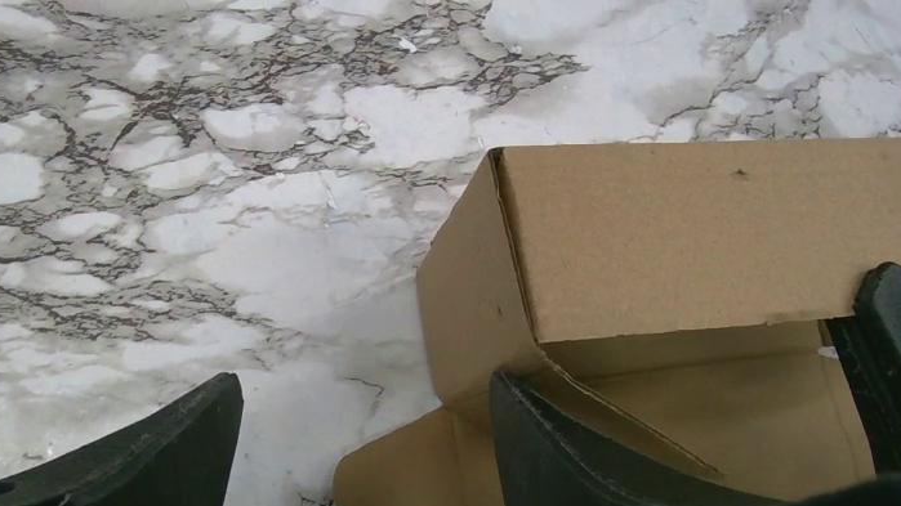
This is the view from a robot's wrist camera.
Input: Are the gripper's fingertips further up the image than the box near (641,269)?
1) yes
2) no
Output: 2
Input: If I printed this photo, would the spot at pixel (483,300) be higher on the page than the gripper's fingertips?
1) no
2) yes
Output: 2
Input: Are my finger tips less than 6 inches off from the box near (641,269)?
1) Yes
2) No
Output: 1
